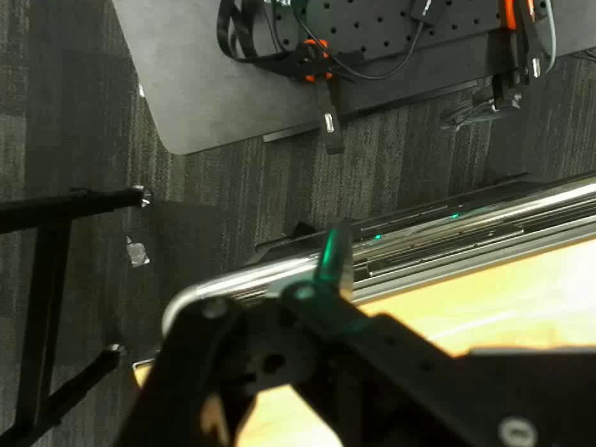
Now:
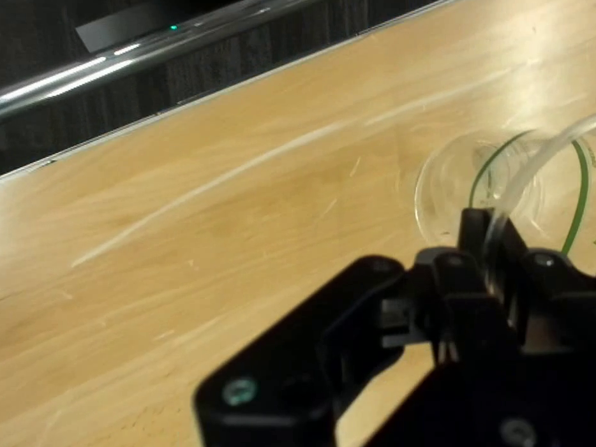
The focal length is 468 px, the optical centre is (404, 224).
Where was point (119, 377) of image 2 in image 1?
out of view
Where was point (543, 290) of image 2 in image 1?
on the gripper
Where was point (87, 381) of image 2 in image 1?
out of view
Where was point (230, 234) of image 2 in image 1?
hidden
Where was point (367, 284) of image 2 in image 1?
on the gripper
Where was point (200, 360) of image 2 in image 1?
out of view
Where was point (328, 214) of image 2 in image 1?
hidden
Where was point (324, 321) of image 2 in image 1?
on the gripper
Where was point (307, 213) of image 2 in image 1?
hidden
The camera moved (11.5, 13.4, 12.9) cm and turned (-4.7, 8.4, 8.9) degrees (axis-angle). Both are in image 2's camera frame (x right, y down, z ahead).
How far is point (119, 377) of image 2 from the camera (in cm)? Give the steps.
In image 1: out of view, so can't triangulate
Depth by eye ≈ 36.5 cm
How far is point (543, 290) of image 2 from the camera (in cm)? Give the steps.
In image 1: it moves with the camera, so can't triangulate
Depth by eye ≈ 11.1 cm
